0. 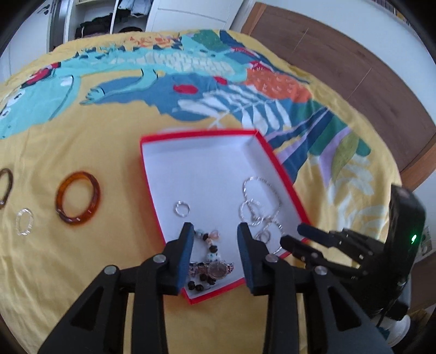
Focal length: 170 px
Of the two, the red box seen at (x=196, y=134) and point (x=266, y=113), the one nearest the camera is the red box seen at (x=196, y=134).
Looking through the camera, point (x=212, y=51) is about 611 millimeters away.
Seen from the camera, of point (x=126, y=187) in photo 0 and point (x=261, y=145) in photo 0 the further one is point (x=261, y=145) in photo 0.
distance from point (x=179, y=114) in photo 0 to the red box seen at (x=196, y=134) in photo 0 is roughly 78 millimeters
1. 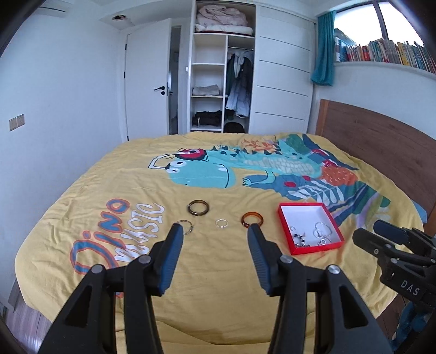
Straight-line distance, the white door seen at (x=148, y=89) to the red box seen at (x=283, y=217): 2095 millimeters.
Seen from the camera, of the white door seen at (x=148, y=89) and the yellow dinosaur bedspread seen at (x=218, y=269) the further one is the white door.
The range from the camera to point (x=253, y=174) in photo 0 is 276 millimeters.
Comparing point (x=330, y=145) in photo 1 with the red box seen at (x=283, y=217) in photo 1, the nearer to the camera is the red box seen at (x=283, y=217) in photo 1.
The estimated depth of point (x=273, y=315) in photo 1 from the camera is 271 millimeters.
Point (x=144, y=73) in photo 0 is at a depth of 342 millimeters.
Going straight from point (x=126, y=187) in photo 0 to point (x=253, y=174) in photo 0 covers 196 millimeters.
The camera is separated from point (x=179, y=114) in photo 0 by 282 millimeters.
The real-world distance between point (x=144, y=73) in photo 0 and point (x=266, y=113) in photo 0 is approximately 344 millimeters.
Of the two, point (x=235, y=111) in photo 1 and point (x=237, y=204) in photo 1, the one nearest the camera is point (x=237, y=204) in photo 1.
